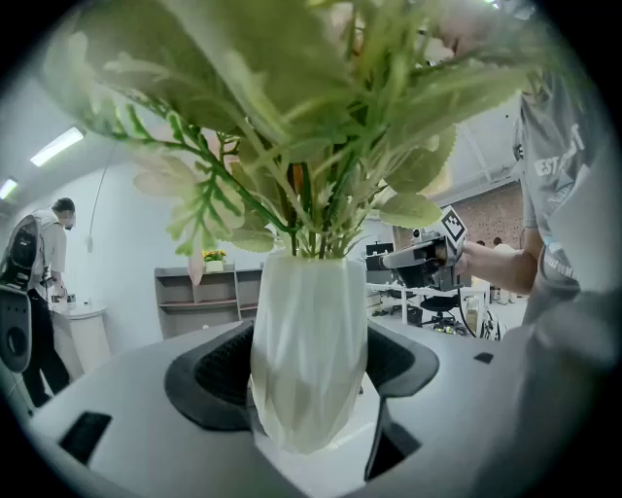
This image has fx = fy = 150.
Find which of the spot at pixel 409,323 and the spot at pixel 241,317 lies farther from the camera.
The spot at pixel 409,323.

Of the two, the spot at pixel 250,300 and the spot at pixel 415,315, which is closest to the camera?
The spot at pixel 250,300.

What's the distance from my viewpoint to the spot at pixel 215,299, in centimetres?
92.1 centimetres.

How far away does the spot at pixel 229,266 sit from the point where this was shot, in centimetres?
97.7 centimetres.

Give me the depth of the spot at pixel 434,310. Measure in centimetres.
150.3 centimetres.

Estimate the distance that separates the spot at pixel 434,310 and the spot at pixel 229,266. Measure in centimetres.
238.0 centimetres.

